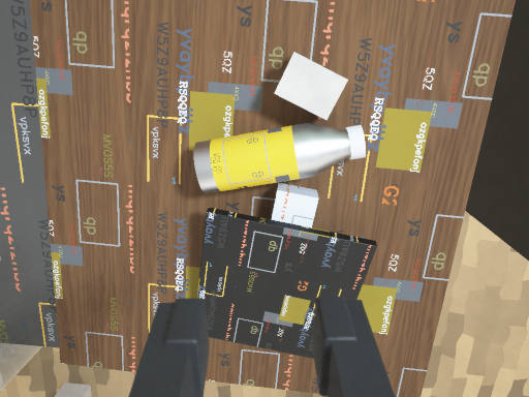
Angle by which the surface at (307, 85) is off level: 0 deg
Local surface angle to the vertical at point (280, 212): 90 deg
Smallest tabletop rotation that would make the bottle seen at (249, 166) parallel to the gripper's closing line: 10 deg
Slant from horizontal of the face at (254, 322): 12 deg
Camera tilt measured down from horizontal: 73 deg
